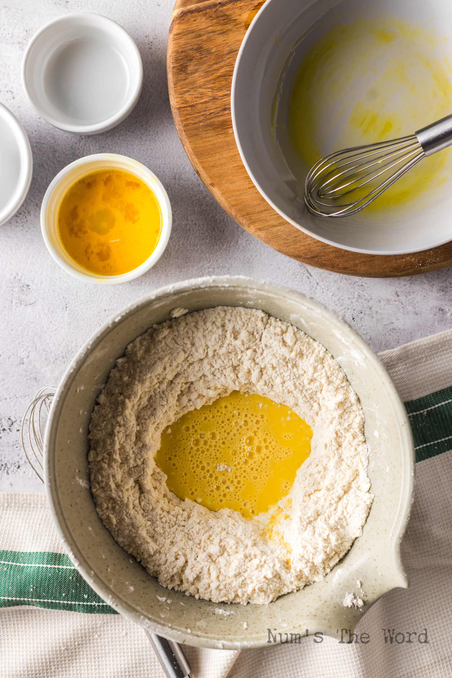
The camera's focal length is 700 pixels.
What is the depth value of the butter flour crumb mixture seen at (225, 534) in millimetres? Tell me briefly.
Approximately 457 mm.
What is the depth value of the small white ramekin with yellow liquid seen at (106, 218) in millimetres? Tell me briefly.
Approximately 492 mm.
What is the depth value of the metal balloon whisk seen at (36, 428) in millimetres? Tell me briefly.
Approximately 503 mm.
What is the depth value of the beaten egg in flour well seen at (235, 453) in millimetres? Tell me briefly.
Approximately 478 mm.
